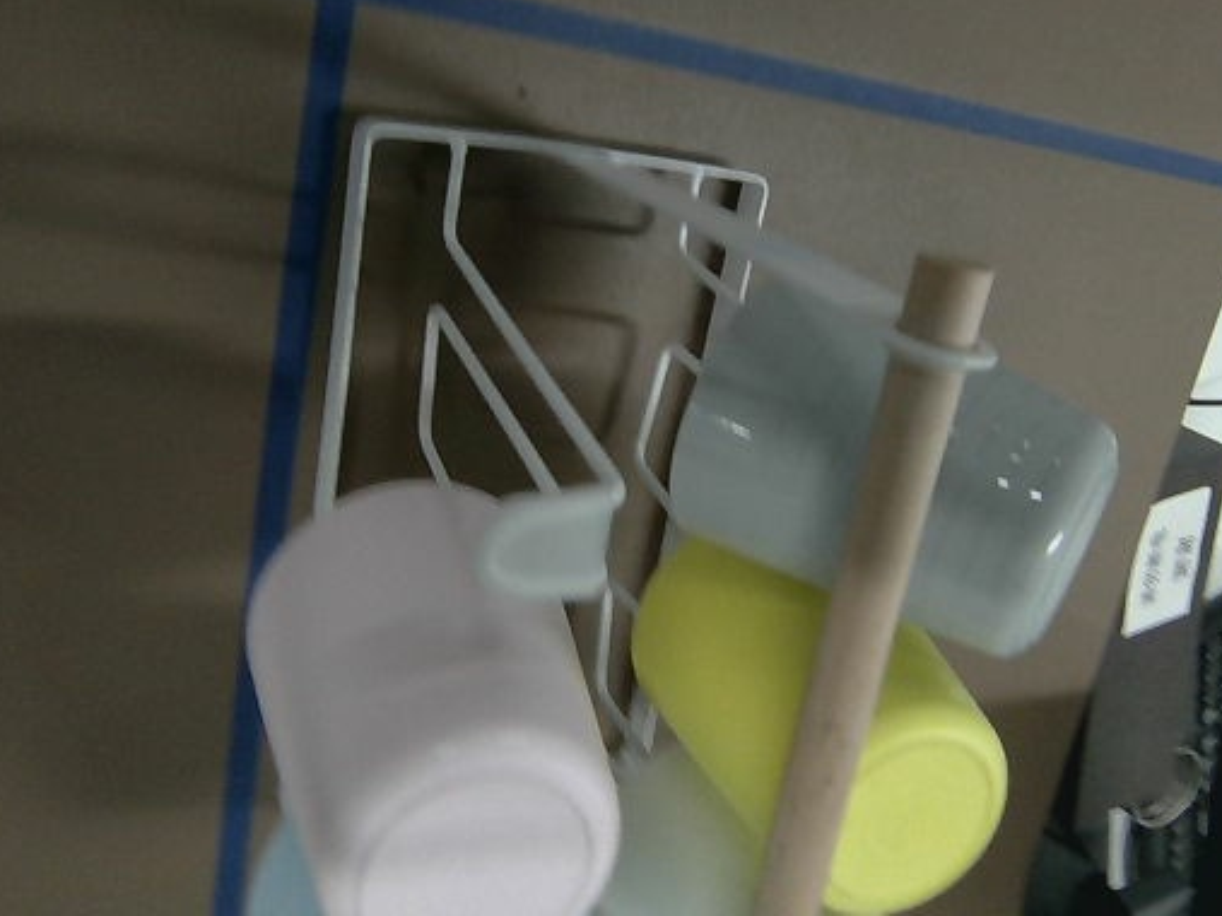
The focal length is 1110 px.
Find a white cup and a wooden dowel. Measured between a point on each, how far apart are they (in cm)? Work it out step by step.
White cup: pixel (447, 784), depth ~ 19.6 cm
Wooden dowel: pixel (946, 300), depth ~ 18.7 cm
Offset in the image plane ~ 12.0 cm
Depth offset = 19.6 - 18.7 = 0.9 cm
Distance = sqrt(offset in the image plane**2 + depth offset**2) = sqrt(12.0**2 + 0.9**2) = 12.0 cm
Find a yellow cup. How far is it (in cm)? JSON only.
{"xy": [726, 637], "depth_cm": 27.8}
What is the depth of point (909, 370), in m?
0.191
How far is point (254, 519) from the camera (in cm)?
33.3
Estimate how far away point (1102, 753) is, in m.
0.632
